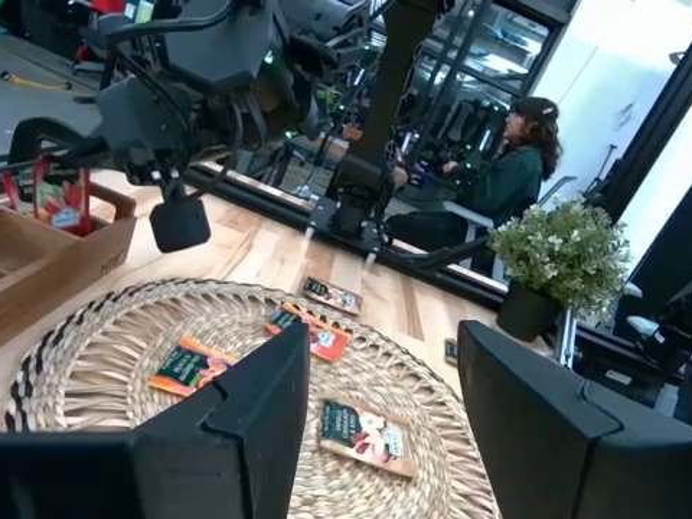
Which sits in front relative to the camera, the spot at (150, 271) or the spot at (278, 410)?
That's the spot at (278, 410).
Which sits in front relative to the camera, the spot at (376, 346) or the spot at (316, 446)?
That's the spot at (316, 446).
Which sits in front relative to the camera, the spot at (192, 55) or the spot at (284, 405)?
That's the spot at (284, 405).
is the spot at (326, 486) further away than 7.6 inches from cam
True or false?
true
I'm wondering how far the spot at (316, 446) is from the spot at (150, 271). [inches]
They're about 9.6 inches apart.
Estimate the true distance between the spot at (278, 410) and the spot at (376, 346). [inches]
Just about 16.5 inches.
